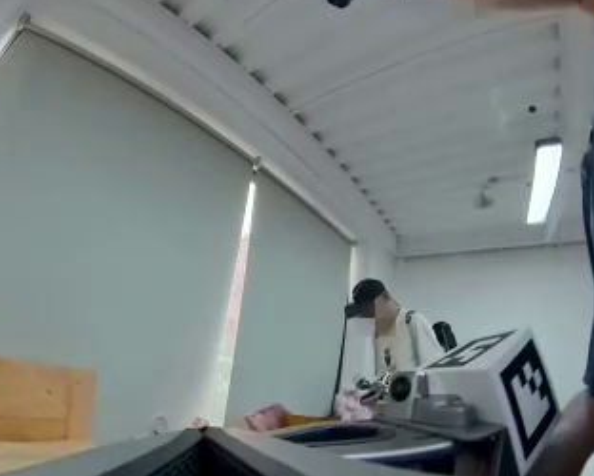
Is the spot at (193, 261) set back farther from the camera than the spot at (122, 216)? yes
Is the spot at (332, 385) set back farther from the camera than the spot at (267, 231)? yes
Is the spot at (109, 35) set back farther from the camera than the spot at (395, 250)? no
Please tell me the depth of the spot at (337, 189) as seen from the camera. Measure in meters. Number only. 2.98
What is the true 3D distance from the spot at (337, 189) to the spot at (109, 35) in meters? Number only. 2.31
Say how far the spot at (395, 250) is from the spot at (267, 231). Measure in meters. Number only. 2.73
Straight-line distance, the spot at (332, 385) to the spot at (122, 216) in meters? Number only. 2.65
